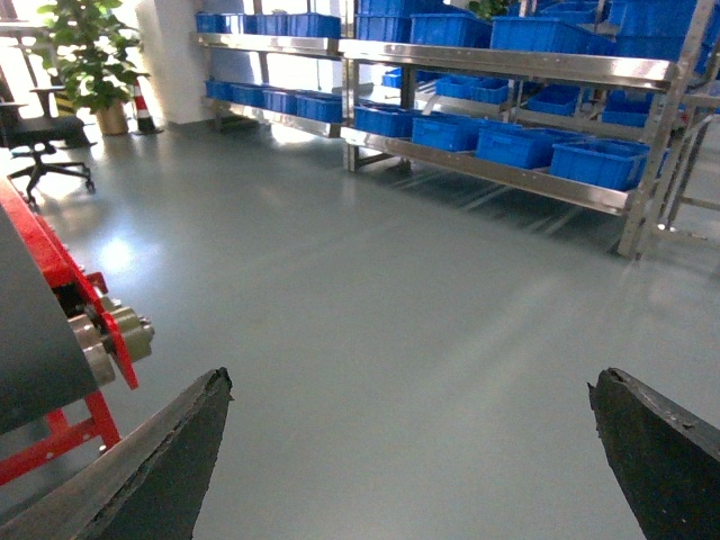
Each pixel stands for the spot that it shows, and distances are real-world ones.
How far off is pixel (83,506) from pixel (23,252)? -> 71.3 cm
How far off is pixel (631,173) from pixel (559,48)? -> 68.8 cm
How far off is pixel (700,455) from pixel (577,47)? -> 269.0 cm
